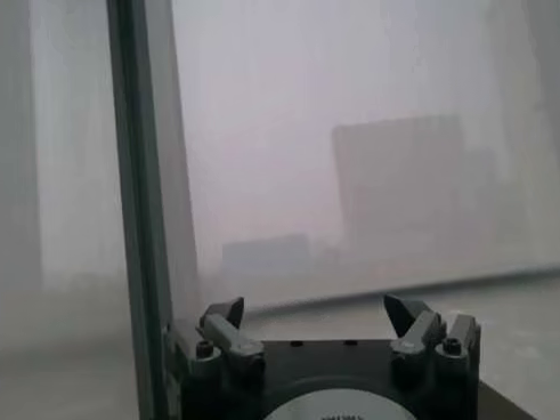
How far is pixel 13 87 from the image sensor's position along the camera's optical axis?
931 mm

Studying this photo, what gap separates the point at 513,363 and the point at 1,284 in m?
1.23

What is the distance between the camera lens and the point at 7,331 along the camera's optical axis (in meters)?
0.89

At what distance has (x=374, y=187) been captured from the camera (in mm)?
943

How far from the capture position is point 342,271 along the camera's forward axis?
90.9 centimetres

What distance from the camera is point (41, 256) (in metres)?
0.91

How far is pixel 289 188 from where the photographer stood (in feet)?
3.08

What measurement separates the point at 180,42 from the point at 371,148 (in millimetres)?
550

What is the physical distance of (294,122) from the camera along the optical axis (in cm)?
95.6

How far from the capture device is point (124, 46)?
3.131 feet

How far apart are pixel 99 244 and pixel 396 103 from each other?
82.0 cm

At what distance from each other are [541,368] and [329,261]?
571 mm

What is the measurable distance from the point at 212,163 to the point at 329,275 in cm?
39.5

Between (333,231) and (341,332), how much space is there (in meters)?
0.24

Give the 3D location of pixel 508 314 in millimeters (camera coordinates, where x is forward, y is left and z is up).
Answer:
(882, -559, -255)

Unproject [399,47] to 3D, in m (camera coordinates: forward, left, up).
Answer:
(0.979, -0.317, 0.428)

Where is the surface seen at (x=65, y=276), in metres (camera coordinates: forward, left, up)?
(0.909, 0.508, -0.159)

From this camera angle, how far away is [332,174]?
945 millimetres
